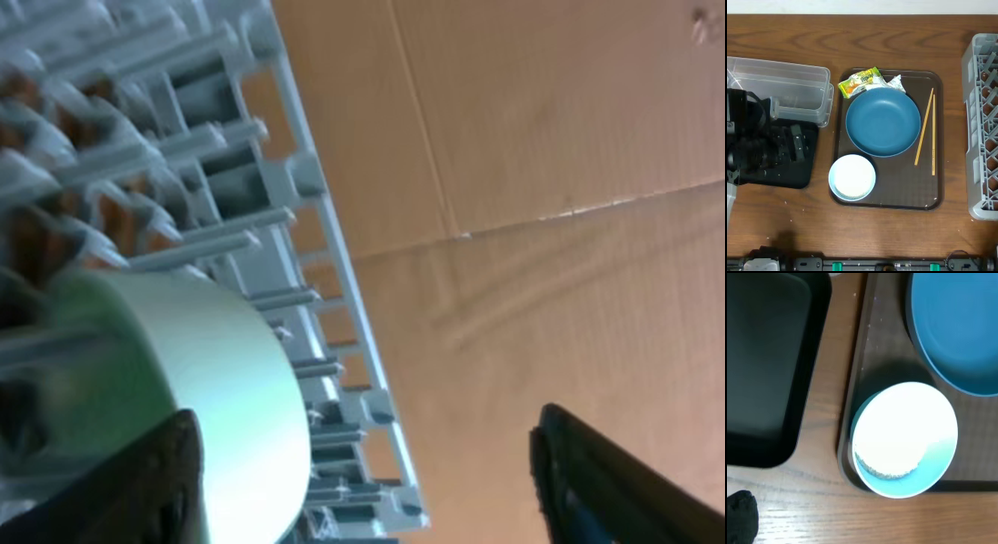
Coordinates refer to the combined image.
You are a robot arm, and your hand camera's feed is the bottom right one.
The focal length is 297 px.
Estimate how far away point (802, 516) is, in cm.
31.3
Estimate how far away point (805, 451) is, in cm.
30.5
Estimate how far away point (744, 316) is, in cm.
26.5
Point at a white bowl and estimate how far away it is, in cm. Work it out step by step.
Position in the image: (905, 440)
Endpoints: (903, 382), (903, 498)
Size in pixels = 498 − 382 = 116 px
True size ≈ 12.4 cm
Depth = focal length × true size / size in pixels = 297 × 12.4 / 116 = 31.7 cm
